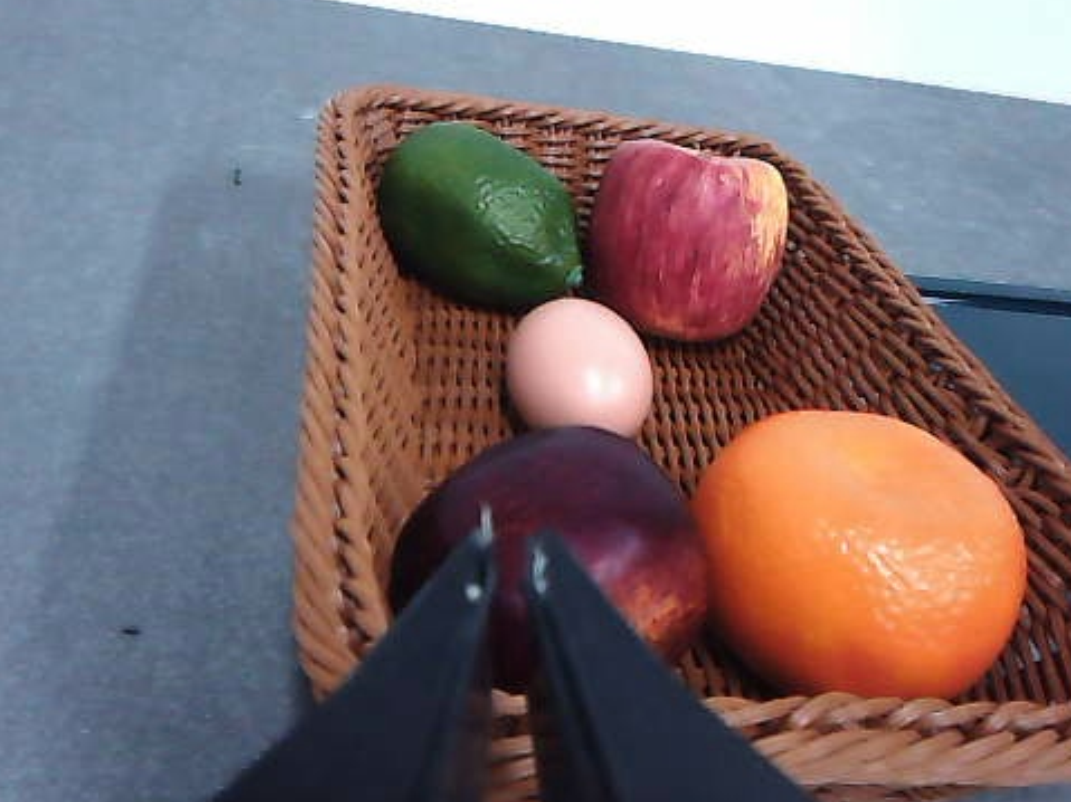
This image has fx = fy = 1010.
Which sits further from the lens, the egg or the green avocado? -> The green avocado.
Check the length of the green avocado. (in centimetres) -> About 8.3 cm.
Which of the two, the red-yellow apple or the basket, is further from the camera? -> The red-yellow apple.
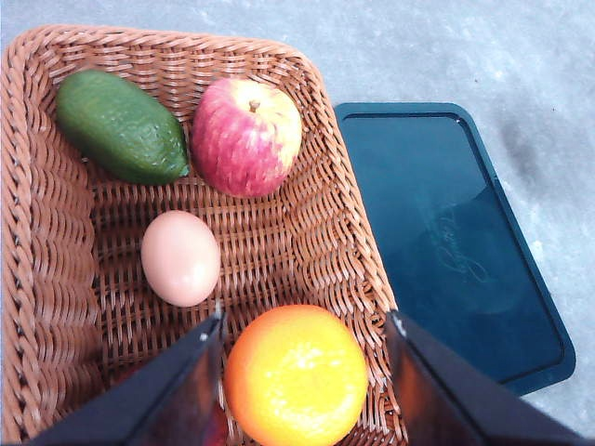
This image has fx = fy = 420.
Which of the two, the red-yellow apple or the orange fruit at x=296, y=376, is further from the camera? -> The red-yellow apple.
